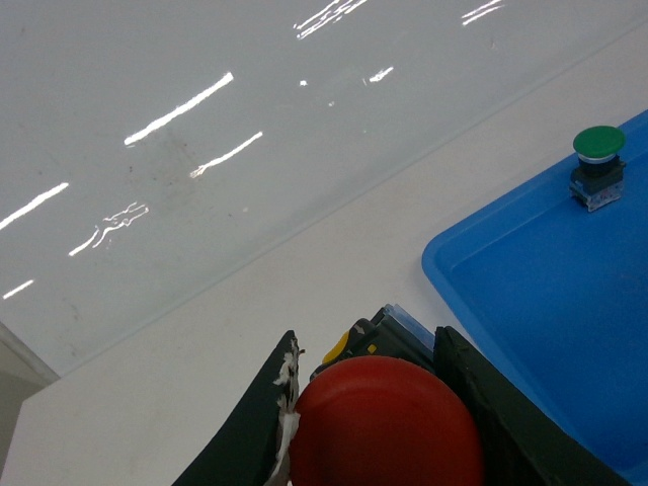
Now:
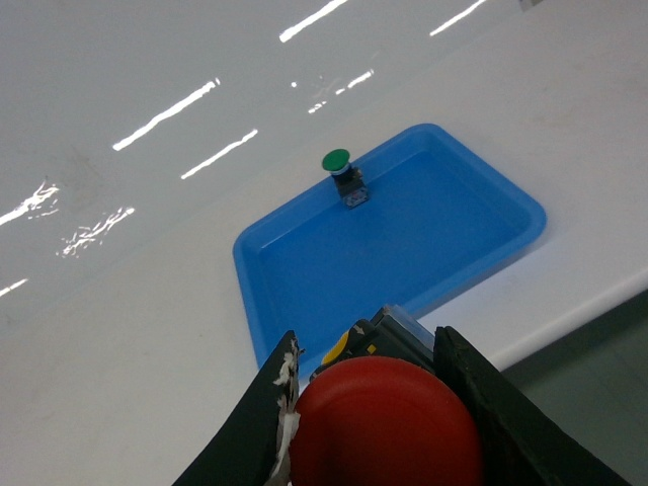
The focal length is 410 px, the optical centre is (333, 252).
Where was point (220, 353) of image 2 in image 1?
hidden
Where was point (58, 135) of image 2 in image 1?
[151, 112]
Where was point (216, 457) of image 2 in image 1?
on the gripper
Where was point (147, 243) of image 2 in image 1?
[251, 254]
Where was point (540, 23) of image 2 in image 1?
out of view
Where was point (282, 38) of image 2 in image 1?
out of view
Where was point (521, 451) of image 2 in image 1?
on the gripper
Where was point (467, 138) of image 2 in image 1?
out of view
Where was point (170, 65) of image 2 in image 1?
[304, 18]
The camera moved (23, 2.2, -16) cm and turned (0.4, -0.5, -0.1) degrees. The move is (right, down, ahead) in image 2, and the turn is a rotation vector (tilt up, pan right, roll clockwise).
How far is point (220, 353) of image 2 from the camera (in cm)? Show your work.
In image 1: hidden, so can't triangulate
Estimated depth: about 49.8 cm
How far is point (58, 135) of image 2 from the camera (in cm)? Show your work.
In image 1: (151, 112)
Lens distortion: small
Corrected for the turn = (151, 112) rotated by (-0.4, 0.5, 0.1) degrees = (156, 115)
Shift in x = 156 - 58 = 98 px
Pixels from centre = 156 - 333 = -177 px
Depth = (focal length * move right - pixels from centre * move ahead) / shift = (410 * 23 - (-177) * (-16)) / 98 = (9430 - 2832) / 98 = 6598 / 98 = 67.3 cm
